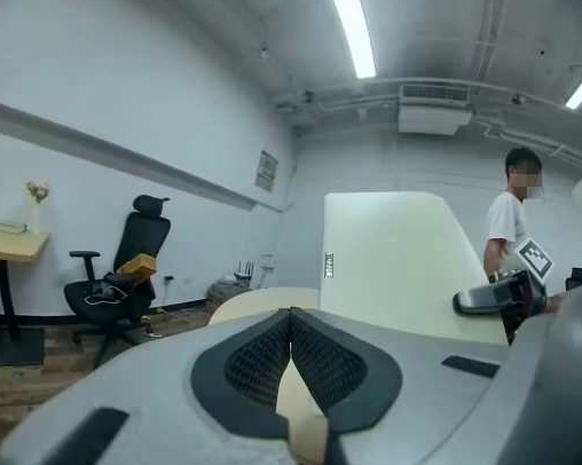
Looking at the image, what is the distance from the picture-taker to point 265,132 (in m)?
2.247

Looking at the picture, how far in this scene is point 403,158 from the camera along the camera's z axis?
7.359 ft

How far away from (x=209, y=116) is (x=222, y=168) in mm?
587

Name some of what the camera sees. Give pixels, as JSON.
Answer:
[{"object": "slab", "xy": [399, 255]}]

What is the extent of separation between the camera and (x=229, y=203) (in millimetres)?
2077

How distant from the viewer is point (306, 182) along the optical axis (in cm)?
288.1

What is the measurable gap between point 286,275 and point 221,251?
120.4cm

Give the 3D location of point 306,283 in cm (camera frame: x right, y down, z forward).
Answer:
(24.7, 80.9, 269.1)

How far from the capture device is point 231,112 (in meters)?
1.685

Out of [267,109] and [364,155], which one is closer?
[267,109]

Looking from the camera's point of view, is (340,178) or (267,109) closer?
(267,109)

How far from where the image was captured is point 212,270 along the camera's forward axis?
2006 mm

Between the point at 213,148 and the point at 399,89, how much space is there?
2.469 metres

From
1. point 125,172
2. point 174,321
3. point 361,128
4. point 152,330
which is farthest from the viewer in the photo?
point 361,128

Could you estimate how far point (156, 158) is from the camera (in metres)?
1.130

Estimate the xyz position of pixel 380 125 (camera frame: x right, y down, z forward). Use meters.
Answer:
(1.457, -1.691, 2.320)

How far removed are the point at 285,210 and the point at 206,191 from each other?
148.8 cm

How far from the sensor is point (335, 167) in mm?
2693
